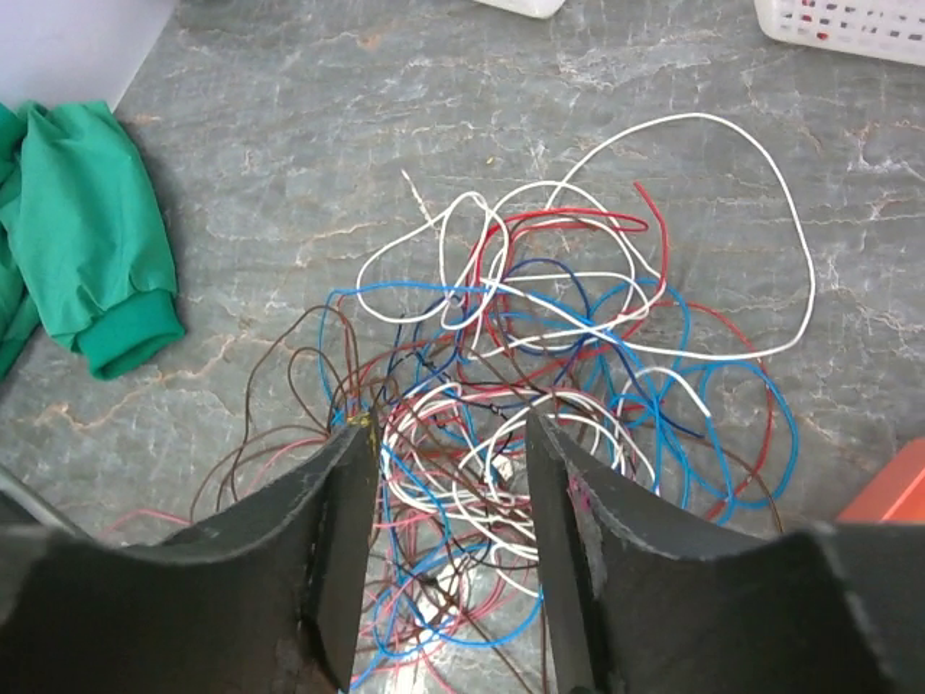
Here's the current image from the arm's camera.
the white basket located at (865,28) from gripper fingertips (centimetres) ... 32
